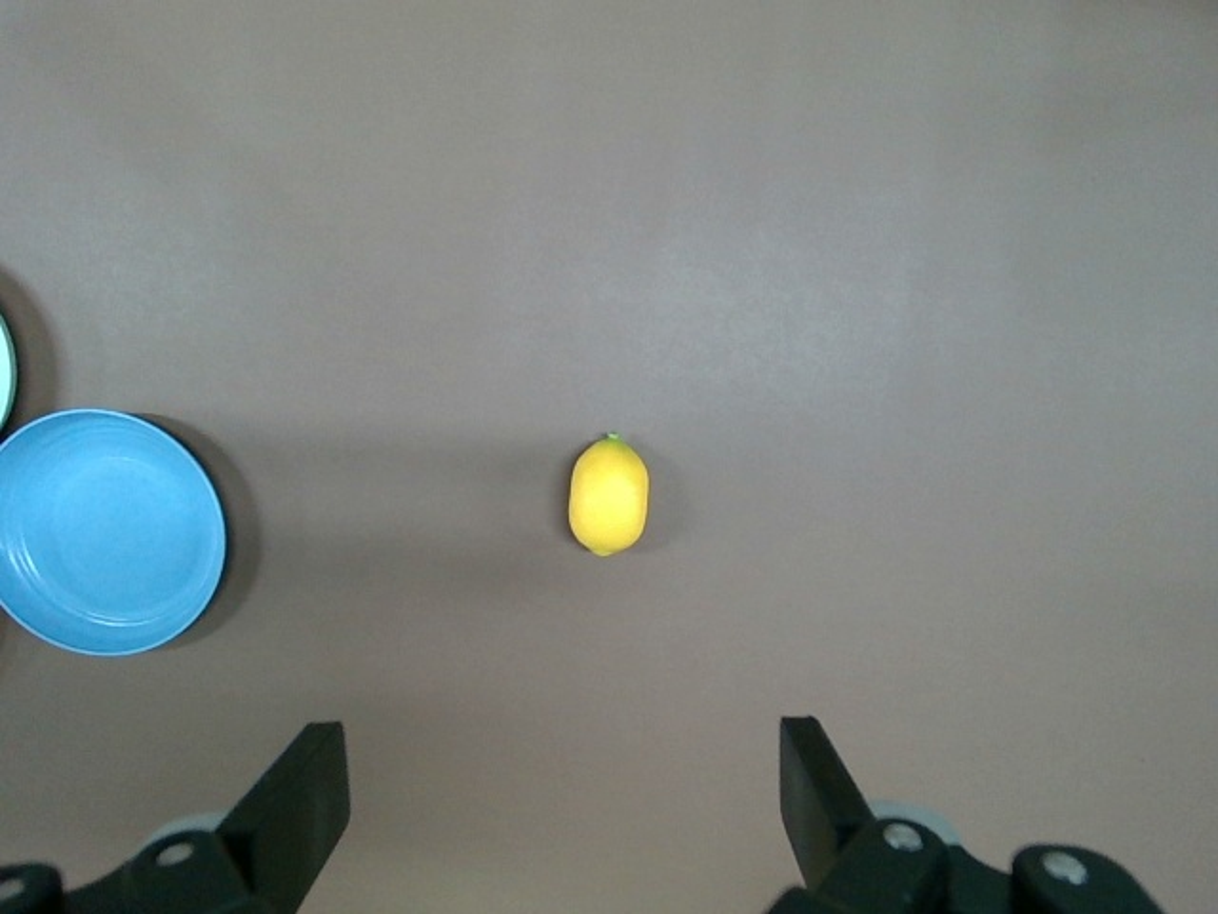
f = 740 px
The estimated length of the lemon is 4 inches.
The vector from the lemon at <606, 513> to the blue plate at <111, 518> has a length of 16 inches.
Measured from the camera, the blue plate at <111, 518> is 23 inches away.
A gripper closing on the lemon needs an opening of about 2 inches.
